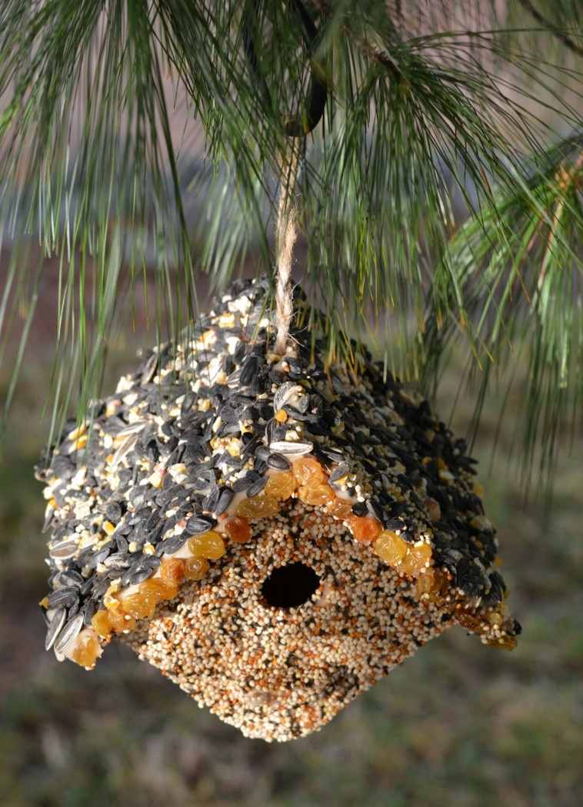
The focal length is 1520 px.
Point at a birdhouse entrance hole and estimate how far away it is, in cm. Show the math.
Pixel: (289, 585)
Opposite edges: (264, 595), (317, 575)
Apparent size = sqrt((317 - 264)^2 + (595 - 575)^2) = 57 px
Physical size: about 1.9 cm
Distance = focal length * physical size / apparent size = 1520 * 1.9 / 57 = 50.7 cm
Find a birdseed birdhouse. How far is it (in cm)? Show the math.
Pixel: (264, 526)
Opposite edges: (38, 475), (499, 575)
Apparent size = sqrt((499 - 38)^2 + (575 - 475)^2) = 472 px
Physical size: about 14.6 cm
Distance = focal length * physical size / apparent size = 1520 * 14.6 / 472 = 47.0 cm
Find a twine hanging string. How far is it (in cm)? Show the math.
Pixel: (285, 252)
Opposite edges: (281, 355), (292, 151)
Apparent size = sqrt((292 - 281)^2 + (355 - 151)^2) = 204 px
Physical size: about 5.8 cm
Distance = focal length * physical size / apparent size = 1520 * 5.8 / 204 = 43.2 cm
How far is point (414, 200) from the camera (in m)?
0.44
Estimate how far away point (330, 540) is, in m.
0.47
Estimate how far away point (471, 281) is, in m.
0.57
